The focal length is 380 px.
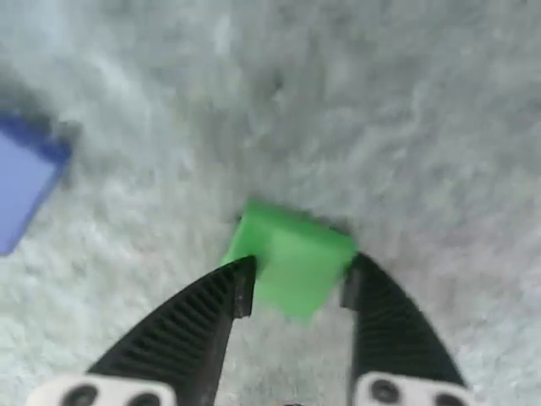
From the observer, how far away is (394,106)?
91mm

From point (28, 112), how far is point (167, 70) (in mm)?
39

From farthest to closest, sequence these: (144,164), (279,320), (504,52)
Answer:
(279,320) → (144,164) → (504,52)

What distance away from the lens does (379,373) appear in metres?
0.078

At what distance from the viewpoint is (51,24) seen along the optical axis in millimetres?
84

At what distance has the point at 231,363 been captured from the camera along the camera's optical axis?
0.529ft

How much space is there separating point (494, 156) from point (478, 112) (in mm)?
15

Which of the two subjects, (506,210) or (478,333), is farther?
(478,333)

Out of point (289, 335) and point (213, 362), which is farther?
point (289, 335)

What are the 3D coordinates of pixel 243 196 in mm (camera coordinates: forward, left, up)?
(109, 10, 2)

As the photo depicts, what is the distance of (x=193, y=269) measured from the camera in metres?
0.128

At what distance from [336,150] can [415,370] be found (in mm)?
54

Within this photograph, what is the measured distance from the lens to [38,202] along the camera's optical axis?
10.9 cm

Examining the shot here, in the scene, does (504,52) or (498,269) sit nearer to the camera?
(504,52)

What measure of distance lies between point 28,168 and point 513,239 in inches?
5.47

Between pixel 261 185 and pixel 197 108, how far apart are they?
27 mm

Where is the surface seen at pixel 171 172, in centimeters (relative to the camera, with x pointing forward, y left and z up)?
(10.5, 3.0, 0.8)

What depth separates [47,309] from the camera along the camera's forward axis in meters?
0.145

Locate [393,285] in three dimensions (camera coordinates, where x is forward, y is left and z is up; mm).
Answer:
(107, -32, -23)

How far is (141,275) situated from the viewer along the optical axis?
5.15 inches

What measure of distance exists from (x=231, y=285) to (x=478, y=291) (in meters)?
0.084

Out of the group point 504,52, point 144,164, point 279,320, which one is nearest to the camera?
point 504,52

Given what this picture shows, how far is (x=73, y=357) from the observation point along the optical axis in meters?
0.164
